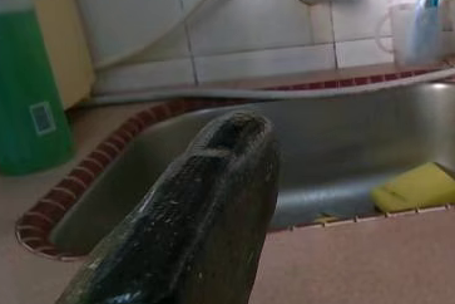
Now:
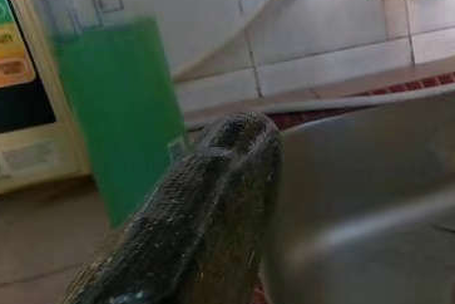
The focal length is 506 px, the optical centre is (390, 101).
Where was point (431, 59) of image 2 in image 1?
[353, 65]
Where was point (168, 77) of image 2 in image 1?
[42, 56]
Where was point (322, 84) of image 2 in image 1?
[249, 77]
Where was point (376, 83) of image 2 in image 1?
[289, 81]
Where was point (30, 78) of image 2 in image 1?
out of view
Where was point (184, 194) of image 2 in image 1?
on the gripper
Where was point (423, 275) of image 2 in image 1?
hidden
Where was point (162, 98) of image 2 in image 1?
[30, 71]
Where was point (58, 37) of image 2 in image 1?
out of view
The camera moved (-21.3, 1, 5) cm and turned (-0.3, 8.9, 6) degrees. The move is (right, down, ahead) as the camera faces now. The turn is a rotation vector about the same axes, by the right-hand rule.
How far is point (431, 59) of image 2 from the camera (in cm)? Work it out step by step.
Same point in image 1: (353, 65)
Lens distortion: small
With the camera's turn undone = (353, 65) rotated by (0.3, -8.9, -6) degrees = (269, 70)
Shift in x = 269 − 431 = -162 px
Pixels from centre = 269 − 390 = -121 px
Depth = (focal length × move right − pixels from centre × move ahead) ÷ shift = (506 × (-21.3) − (-121) × 5) ÷ (-162) = (-10777.8 − (-605)) ÷ (-162) = -10172.8 ÷ (-162) = 62.8 cm
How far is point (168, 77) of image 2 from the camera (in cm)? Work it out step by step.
Same point in image 1: (42, 56)
Lens distortion: small
With the camera's turn undone = (42, 56) rotated by (0.3, -8.9, -6) degrees = (-92, 93)
Shift in x = -92 − 168 = -260 px
Pixels from centre = -92 − 390 = -482 px
Depth = (focal length × move right − pixels from centre × move ahead) ÷ shift = (506 × (-21.3) − (-482) × 5) ÷ (-260) = (-10777.8 − (-2410)) ÷ (-260) = -8367.8 ÷ (-260) = 32.2 cm
